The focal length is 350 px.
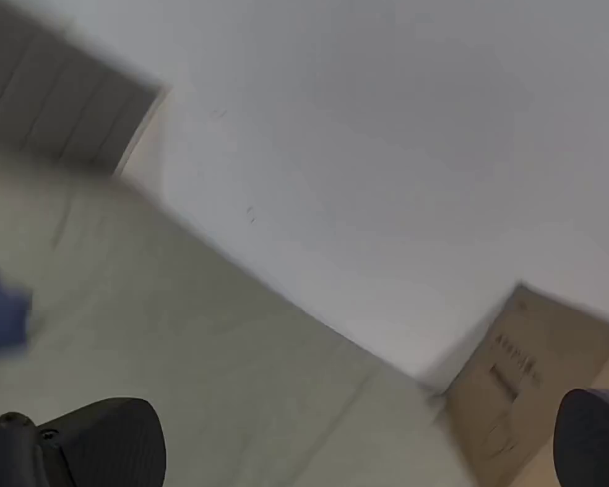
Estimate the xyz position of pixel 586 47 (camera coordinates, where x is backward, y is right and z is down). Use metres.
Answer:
(-0.919, 1.069, -0.771)

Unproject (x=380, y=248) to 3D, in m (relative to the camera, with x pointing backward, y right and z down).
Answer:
(-1.149, 0.250, 0.017)

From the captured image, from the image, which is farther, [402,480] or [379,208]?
[379,208]

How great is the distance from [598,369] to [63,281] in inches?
41.08

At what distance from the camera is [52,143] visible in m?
0.892

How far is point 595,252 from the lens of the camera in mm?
975

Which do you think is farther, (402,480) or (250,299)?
(250,299)

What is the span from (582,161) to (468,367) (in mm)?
858

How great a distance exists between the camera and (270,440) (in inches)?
20.01

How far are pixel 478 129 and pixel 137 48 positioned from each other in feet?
4.741

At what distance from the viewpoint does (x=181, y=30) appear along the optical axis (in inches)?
49.58

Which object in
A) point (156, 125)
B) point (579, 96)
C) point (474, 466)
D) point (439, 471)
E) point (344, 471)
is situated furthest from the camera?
point (156, 125)

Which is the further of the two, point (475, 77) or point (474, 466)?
point (475, 77)

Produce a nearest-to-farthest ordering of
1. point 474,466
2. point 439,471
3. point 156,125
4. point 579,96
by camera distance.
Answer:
1. point 439,471
2. point 474,466
3. point 579,96
4. point 156,125

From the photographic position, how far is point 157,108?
1.285m

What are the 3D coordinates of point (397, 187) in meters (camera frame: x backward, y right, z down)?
(-1.130, 0.305, -0.187)

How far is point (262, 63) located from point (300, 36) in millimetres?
177

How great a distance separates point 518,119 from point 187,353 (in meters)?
1.221

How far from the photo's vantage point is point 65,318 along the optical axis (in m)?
0.496

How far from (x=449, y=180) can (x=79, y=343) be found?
43.43 inches

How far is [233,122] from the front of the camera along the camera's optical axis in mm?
1231

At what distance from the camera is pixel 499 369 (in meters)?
0.883

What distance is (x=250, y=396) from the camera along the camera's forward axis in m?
0.600
